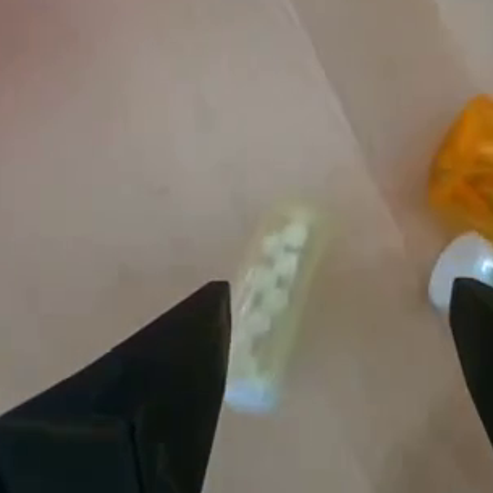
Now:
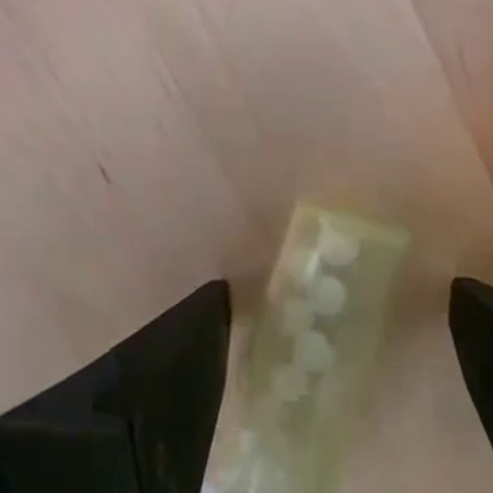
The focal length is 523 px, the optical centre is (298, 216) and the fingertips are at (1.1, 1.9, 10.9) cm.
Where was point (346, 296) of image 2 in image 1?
[298, 265]
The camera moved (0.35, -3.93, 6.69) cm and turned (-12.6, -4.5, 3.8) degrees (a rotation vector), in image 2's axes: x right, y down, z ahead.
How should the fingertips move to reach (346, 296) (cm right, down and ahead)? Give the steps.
In image 1: (298, 265)
Lens distortion: small
Without the rotation = (298, 265) rotated by (12.6, 4.5, -3.8) degrees = (339, 148)
Disparity in y = 148 − 296 = -148 px
Pixels from centre = 148 − 216 = -68 px
Depth = (focal length × move down − pixels from centre × move ahead) ÷ disparity = (523 × (-3.93) − (-68) × 6.69) ÷ (-148) = (-2055.39 − (-454.92)) ÷ (-148) = -1600.47 ÷ (-148) = 10.8 cm
Right of the camera = (x − centre x) × depth ÷ focal length = (346 − 298) × 10.8 ÷ 523 = 1.0 cm
Down from the camera = (y − centre y) × depth ÷ focal length = (296 − 216) × 10.8 ÷ 523 = 1.7 cm
Offset = (right, down, depth) − fingertips = (1.0, 1.7, 10.8) − (1.1, 1.9, 10.9) = (-0.1, -0.2, -0.1) cm
Between the fingers? yes
